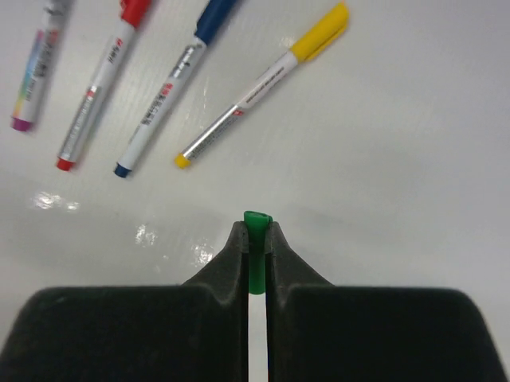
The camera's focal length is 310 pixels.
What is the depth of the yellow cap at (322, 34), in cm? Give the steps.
Real size ~ 1.4 cm
Edge pixels: (315, 26), (330, 42)
Size in pixels = sqrt((330 - 315)**2 + (42 - 26)**2) = 22 px
Distance from the camera = focal length * real size / size in pixels = 310 * 1.4 / 22 = 19.7 cm
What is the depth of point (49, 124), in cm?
20.0
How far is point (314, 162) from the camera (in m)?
0.210
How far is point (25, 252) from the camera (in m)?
0.216
